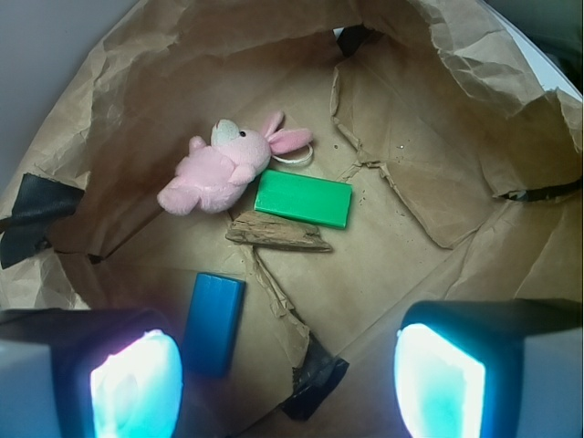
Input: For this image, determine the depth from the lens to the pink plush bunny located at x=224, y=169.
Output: 189 mm
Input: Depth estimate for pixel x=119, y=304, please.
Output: 217 mm
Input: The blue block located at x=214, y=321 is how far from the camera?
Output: 198 mm
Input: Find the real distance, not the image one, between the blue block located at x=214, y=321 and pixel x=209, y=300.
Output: 14 mm
